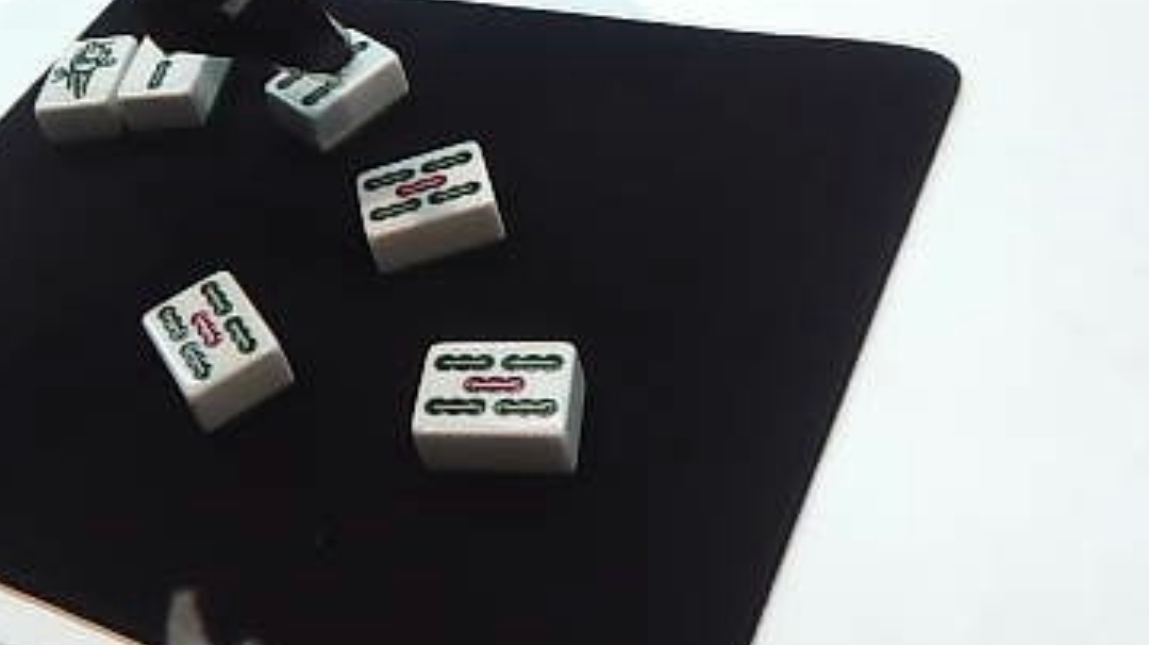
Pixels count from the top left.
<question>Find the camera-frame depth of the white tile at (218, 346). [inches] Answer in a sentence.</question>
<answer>The distance from the camera to the white tile at (218, 346) is 17.6 inches.</answer>
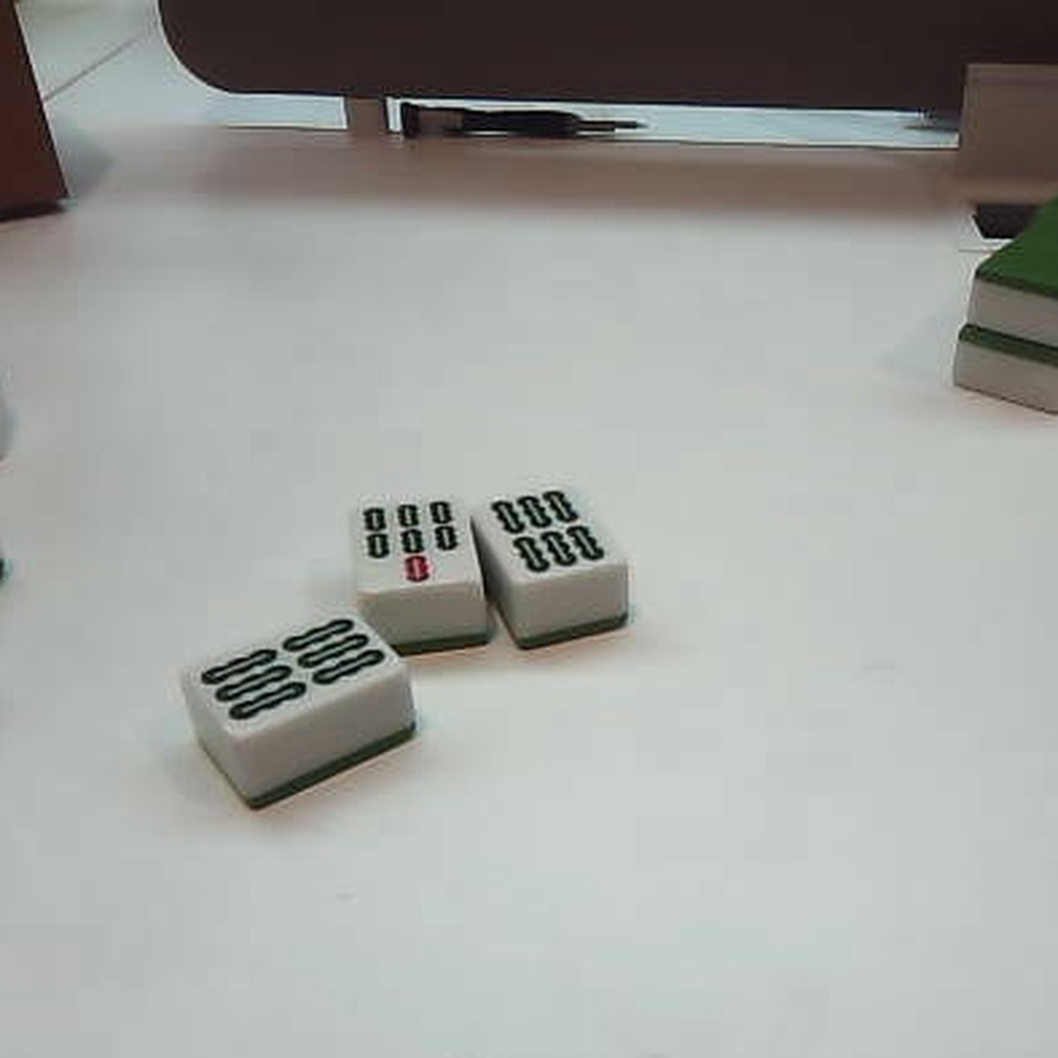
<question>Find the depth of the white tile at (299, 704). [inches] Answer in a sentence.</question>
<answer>The distance from the camera to the white tile at (299, 704) is 11.0 inches.</answer>
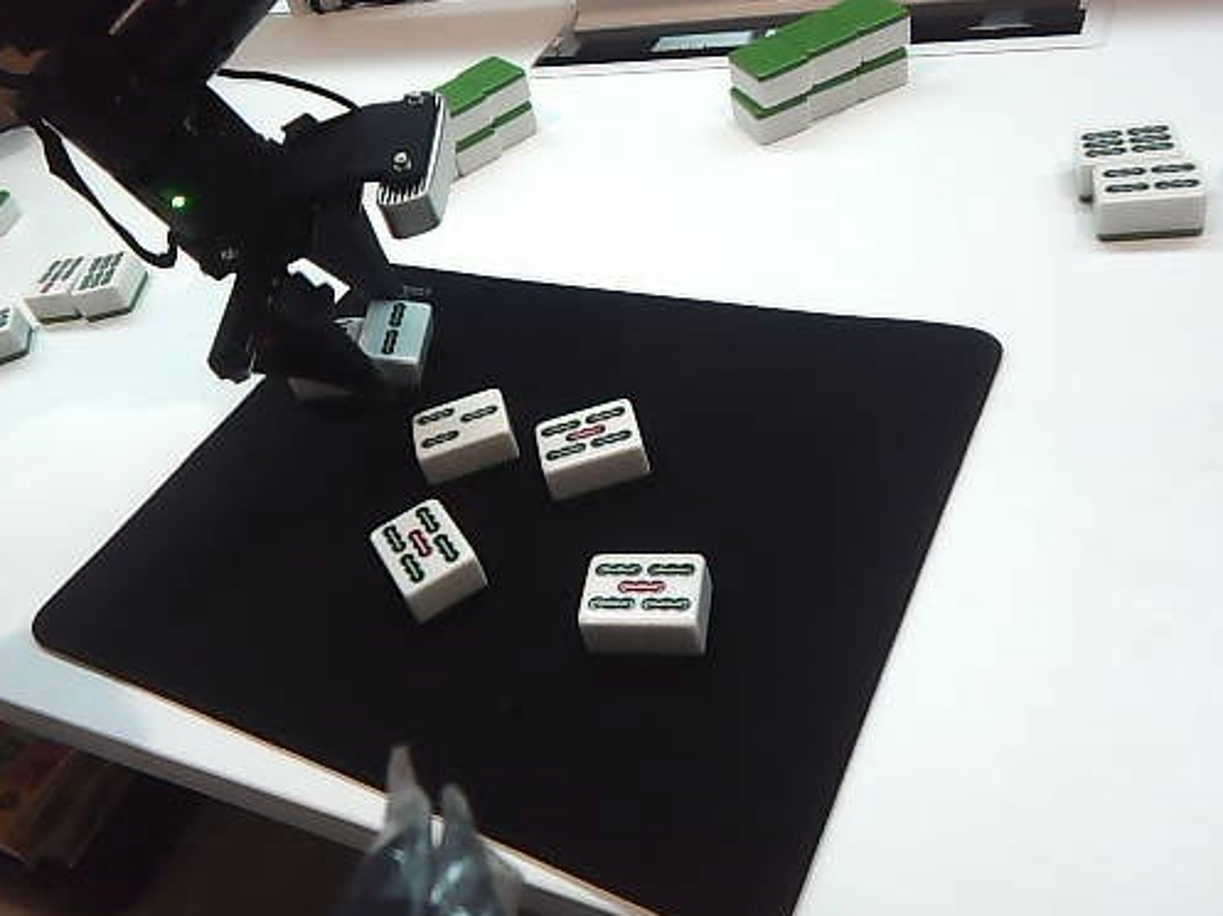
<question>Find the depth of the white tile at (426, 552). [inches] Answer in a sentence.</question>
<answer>The distance from the camera to the white tile at (426, 552) is 17.6 inches.</answer>
